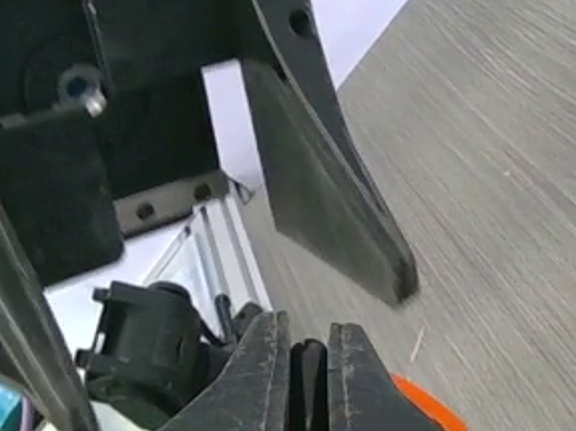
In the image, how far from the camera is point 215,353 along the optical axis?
0.57 meters

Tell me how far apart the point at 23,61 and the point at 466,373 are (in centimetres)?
32.3

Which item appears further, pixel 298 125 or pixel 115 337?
pixel 115 337

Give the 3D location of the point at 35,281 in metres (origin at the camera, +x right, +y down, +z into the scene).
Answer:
(-0.055, 0.015, 0.173)

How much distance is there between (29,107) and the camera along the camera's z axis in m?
0.23

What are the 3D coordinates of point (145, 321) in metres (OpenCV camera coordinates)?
(-0.095, 0.072, 0.529)

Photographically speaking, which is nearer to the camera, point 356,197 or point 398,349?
point 356,197

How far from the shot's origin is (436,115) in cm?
59.8

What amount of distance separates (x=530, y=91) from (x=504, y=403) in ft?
0.71

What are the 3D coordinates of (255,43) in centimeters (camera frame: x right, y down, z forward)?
(-0.9, -4.7, 21.8)

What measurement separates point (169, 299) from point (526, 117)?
0.885 feet

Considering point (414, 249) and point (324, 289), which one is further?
point (324, 289)

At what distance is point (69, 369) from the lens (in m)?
0.17

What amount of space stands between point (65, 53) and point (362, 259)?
0.336 ft

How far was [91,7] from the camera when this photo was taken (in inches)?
8.37

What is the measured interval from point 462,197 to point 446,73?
0.13 m

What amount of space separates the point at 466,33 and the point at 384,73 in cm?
9.6

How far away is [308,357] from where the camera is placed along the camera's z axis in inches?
4.81

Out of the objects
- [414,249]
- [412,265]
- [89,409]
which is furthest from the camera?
[414,249]

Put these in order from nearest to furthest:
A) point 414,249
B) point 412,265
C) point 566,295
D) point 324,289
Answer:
point 412,265 → point 566,295 → point 414,249 → point 324,289

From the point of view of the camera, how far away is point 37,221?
0.731 ft

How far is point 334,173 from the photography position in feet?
0.67

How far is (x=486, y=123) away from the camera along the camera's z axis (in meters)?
0.55
